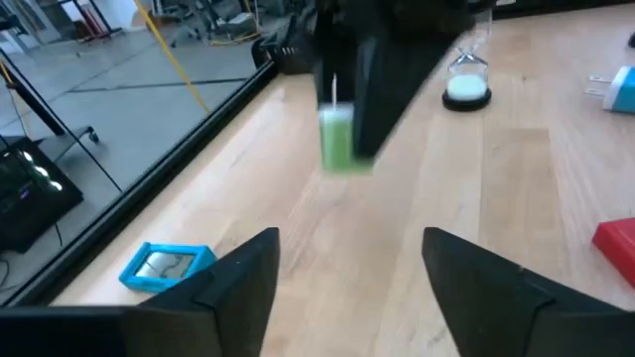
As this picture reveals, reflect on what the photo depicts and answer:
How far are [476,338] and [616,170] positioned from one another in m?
0.223

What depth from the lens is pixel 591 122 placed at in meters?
0.259

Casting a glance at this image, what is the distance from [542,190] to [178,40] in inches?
210.82

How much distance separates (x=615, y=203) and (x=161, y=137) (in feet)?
8.663

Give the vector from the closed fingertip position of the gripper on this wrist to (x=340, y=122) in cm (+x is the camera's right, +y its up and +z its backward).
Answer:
(0.0, 4.7, -4.2)

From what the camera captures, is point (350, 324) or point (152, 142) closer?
point (350, 324)

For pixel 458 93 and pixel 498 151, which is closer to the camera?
pixel 498 151

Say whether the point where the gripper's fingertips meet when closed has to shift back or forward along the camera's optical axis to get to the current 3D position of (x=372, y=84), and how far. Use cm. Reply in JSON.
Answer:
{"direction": "forward", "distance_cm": 3.2}

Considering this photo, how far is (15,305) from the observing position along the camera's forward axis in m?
0.238

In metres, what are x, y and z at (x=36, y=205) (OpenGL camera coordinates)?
(-1.665, -0.140, -1.863)

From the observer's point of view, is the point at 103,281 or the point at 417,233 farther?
the point at 103,281

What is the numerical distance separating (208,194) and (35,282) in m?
0.148

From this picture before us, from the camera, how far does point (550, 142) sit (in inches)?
9.98

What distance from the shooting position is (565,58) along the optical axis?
13.44 inches

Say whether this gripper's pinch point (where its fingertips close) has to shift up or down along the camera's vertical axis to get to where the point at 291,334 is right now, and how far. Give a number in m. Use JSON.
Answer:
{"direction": "down", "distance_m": 0.070}

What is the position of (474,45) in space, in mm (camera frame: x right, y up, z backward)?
(141, 124, -290)

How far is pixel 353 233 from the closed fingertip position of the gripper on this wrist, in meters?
0.126

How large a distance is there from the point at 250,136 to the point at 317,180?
0.437 feet

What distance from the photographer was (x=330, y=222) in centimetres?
24.6

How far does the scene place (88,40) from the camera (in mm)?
5572

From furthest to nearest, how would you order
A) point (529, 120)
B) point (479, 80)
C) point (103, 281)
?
point (479, 80), point (529, 120), point (103, 281)

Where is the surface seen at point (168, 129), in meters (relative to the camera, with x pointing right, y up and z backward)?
(-1.187, 0.410, -2.499)

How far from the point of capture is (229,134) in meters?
0.398

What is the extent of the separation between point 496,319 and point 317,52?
0.520 ft

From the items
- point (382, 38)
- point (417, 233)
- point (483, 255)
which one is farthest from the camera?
point (417, 233)

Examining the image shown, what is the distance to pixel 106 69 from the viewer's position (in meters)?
4.456

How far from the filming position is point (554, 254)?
7.28 inches
